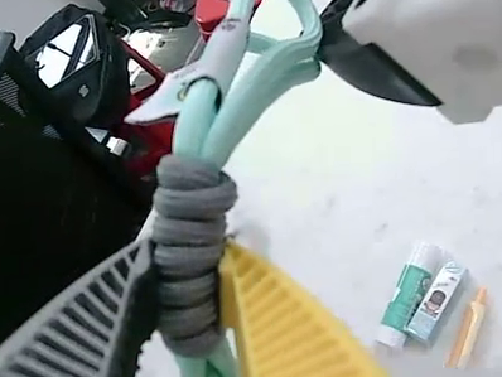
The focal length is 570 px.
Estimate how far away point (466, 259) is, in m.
0.411
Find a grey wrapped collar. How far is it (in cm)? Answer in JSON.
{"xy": [189, 231], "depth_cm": 12.2}
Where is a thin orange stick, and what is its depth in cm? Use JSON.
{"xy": [468, 328], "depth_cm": 38.4}
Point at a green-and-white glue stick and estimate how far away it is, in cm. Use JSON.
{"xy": [408, 294], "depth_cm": 40.1}
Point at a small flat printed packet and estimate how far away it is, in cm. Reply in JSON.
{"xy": [434, 301], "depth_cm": 39.0}
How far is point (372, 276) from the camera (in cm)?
44.6
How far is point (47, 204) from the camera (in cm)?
76.2
